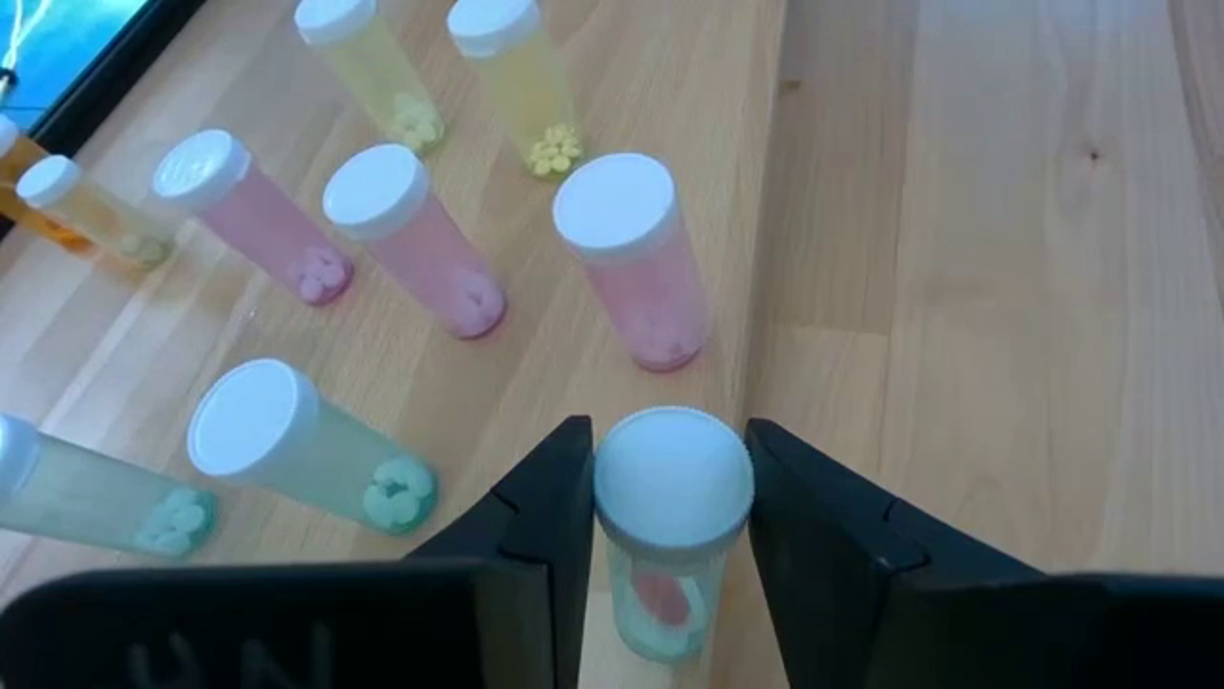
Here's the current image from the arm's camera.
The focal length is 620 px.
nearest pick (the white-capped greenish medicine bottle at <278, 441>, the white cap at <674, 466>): white cap
